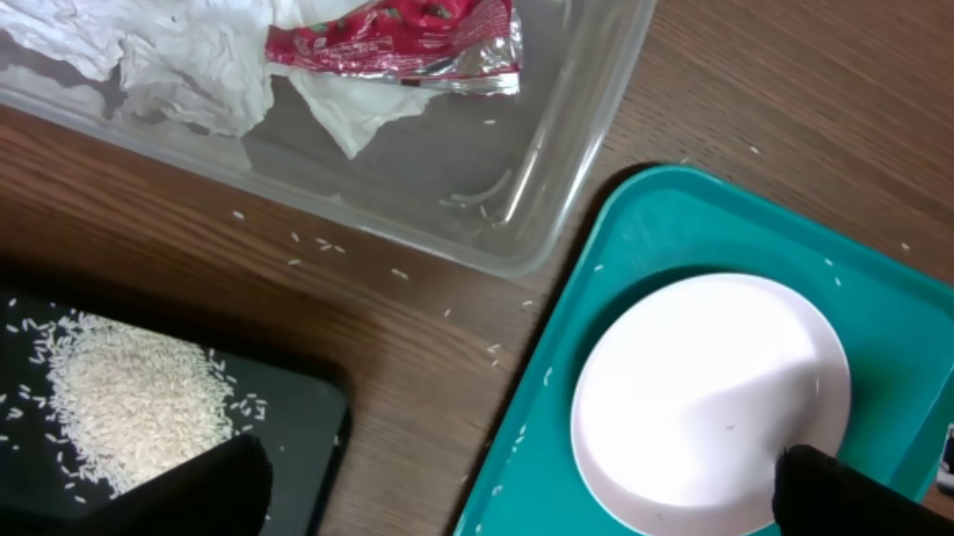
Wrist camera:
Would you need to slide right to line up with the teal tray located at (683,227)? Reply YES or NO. YES
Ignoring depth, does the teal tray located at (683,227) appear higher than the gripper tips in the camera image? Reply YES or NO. YES
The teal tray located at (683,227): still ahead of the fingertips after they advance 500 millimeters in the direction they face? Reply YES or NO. NO
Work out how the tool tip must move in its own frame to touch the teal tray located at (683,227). right: 100 millimeters / down: 47 millimeters / forward: 243 millimeters
